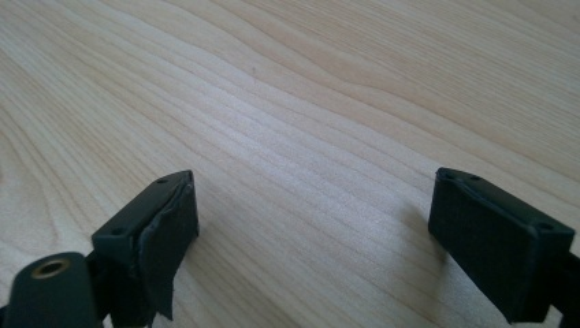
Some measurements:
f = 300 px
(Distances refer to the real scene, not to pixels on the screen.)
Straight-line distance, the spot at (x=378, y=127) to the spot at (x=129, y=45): 12.6 cm.
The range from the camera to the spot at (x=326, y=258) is 9.7 cm.
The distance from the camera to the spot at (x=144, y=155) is 11.6 cm.
